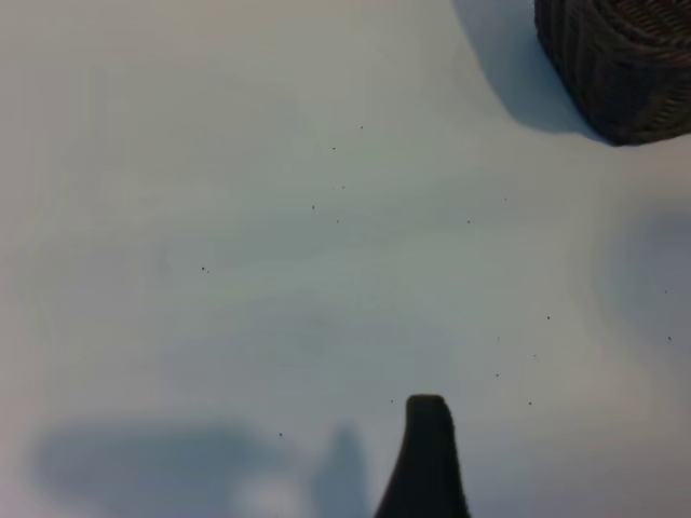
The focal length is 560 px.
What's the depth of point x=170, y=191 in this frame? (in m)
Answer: around 0.383 metres
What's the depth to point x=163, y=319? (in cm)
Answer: around 33.6 centimetres
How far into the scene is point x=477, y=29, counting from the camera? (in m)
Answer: around 0.469 metres
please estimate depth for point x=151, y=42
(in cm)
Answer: around 45.7 centimetres
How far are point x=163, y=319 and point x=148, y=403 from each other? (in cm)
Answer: around 4.9 centimetres
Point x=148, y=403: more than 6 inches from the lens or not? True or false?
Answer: true
